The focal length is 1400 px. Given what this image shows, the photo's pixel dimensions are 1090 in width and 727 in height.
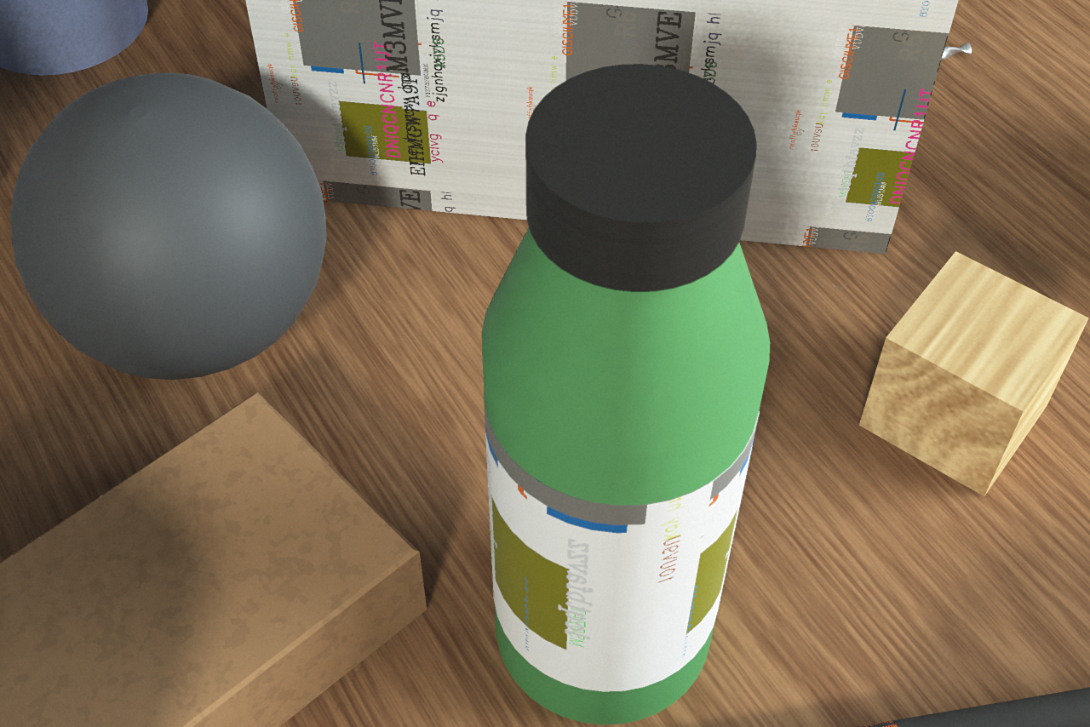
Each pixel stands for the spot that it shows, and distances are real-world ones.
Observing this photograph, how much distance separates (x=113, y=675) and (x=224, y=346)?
0.074m

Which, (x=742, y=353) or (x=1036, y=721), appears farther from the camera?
(x=1036, y=721)

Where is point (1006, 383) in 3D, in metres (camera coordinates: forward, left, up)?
(0.285, -0.094, -0.004)

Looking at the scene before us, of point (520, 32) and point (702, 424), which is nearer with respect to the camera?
point (702, 424)

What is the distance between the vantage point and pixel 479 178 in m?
0.346

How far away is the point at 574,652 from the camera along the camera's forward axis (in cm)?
25.0

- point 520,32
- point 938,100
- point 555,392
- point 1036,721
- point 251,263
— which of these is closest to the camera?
point 555,392

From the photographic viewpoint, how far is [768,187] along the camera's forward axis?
0.336 m

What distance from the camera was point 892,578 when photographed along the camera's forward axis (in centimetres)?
29.2

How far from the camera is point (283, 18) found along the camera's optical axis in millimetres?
314

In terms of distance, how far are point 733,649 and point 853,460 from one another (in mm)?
55

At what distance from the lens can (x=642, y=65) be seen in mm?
191

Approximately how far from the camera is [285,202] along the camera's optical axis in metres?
0.290

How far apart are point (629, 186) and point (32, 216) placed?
156 mm

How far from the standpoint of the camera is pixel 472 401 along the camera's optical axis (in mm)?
320

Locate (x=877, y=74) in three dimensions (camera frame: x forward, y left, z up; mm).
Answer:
(306, -73, 63)

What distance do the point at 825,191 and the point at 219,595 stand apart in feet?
0.557
